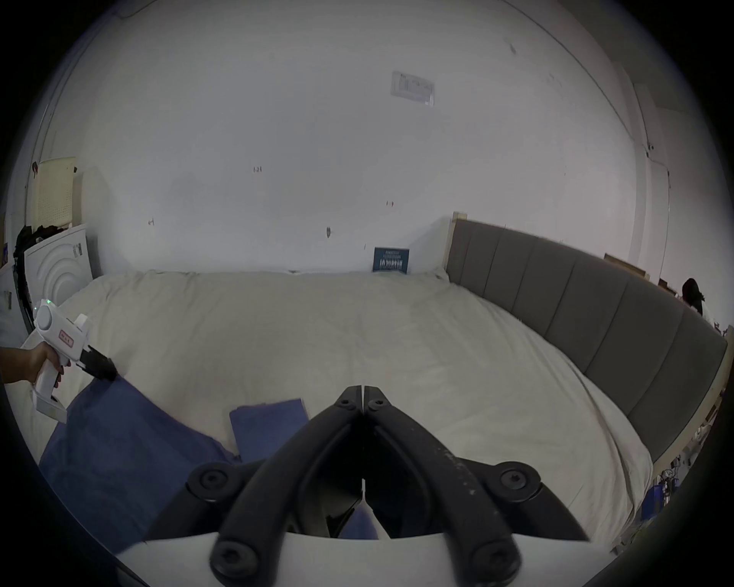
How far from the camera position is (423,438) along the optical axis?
0.203 feet

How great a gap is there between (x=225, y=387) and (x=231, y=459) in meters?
0.14

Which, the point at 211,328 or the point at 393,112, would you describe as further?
the point at 393,112

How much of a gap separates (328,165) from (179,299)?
2.596 ft

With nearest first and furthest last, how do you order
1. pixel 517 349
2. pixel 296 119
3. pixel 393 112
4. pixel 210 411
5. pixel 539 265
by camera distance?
pixel 210 411, pixel 517 349, pixel 539 265, pixel 296 119, pixel 393 112

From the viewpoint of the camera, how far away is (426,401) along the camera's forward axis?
332 mm

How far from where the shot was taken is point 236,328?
0.47 meters

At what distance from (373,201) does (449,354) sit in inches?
29.59

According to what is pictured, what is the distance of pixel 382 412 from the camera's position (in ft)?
0.26

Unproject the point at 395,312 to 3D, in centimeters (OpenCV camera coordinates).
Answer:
(8.2, 5.2, 62.6)

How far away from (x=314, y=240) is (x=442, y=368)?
0.77 m

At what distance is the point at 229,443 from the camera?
0.712 ft

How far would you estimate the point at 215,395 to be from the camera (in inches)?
11.16

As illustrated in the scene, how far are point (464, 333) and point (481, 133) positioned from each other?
3.575 ft

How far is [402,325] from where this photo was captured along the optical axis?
56.2 centimetres

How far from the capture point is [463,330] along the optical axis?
54.6cm

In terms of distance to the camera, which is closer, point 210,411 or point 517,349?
point 210,411

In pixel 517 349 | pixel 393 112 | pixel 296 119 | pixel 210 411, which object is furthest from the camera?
pixel 393 112

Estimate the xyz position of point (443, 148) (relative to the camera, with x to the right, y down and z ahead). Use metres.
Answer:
(0.376, -0.719, 0.876)

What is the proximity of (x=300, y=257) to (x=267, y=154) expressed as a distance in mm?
501

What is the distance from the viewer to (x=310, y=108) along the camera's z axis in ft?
2.31

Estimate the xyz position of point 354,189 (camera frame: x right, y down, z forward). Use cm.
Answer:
(-5.8, -46.5, 89.4)
